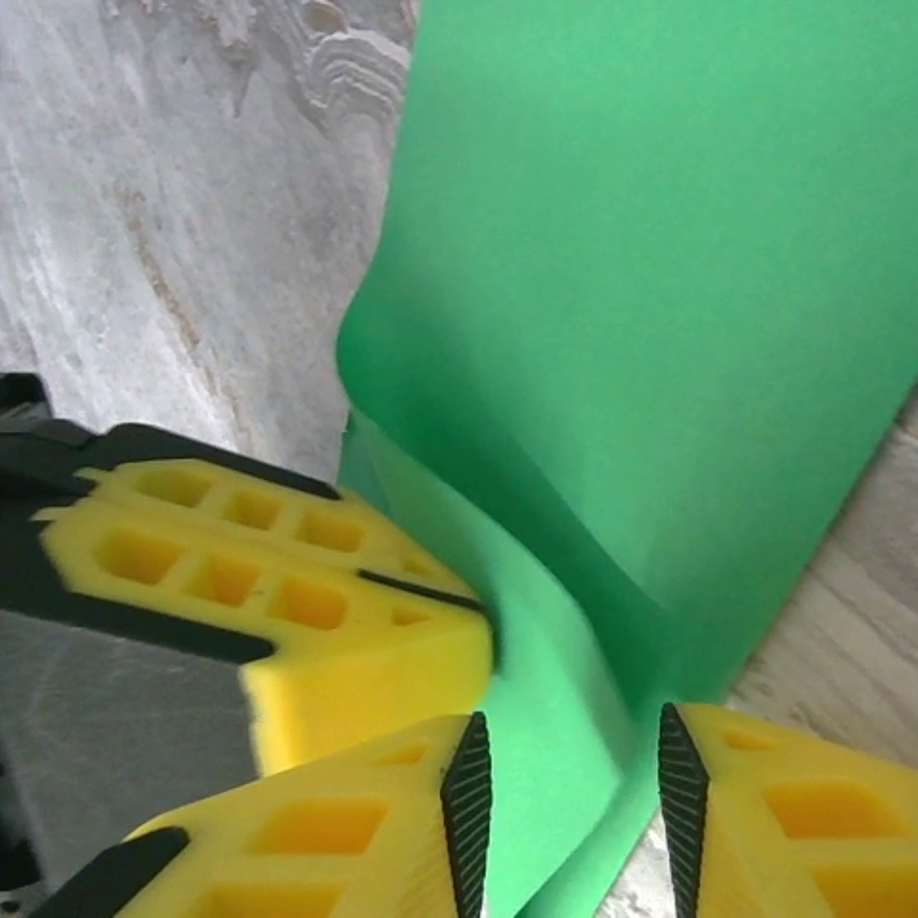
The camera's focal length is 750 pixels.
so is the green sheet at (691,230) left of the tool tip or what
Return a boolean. false
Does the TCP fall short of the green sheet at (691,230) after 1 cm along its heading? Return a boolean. true
